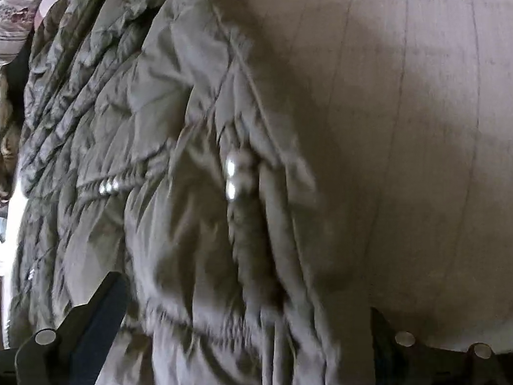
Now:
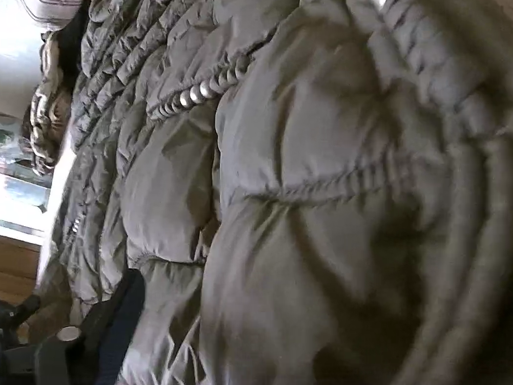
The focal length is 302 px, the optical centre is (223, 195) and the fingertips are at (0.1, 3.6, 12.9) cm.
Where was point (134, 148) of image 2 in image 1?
[70, 221]
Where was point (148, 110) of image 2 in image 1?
[78, 187]
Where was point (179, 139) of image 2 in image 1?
[100, 229]
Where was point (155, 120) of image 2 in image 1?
[83, 200]
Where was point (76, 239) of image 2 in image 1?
[33, 289]
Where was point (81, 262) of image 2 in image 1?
[39, 312]
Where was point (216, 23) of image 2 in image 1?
[129, 108]
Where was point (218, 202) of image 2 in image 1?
[129, 285]
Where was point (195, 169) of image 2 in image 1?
[113, 259]
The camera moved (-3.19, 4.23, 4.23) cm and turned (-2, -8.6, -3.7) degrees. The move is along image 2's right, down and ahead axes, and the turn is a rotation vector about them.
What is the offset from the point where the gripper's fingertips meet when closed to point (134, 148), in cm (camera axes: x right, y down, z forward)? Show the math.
In image 1: (70, 221)
Lens distortion: too large to triangulate
Depth by eye ≈ 21.2 cm
Right of the camera ≈ -6.5 cm
Down from the camera ≈ -3.5 cm
From the fingertips = (right, down, depth) − fingertips = (-6.5, -3.5, 21.2) − (0.1, 3.6, 12.9) = (-6.6, -7.1, 8.3) cm
Between the fingers? no
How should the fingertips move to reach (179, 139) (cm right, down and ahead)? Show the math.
In image 1: (100, 229)
Lens distortion: small
Without the rotation = (100, 229) rotated by (2, 8.6, 3.7) degrees = (149, 211)
Parallax in y = 211 − 139 = 72 px
Pixels from centre = 211 − 195 = 16 px
Depth = (focal length × move down − pixels from centre × move ahead) / parallax = (302 × 4.23 − 16 × 4.23) / 72 = (1277.46 − 67.68) / 72 = 1209.78 / 72 = 16.8 cm
Right of the camera = (x − centre x) × depth / focal length = (179 − 223) × 16.8 / 302 = -2.4 cm
Down from the camera = (y − centre y) × depth / focal length = (139 − 195) × 16.8 / 302 = -3.1 cm
From the fingertips = (right, down, depth) − fingertips = (-2.4, -3.1, 16.8) − (0.1, 3.6, 12.9) = (-2.5, -6.7, 3.9) cm
Between the fingers? no
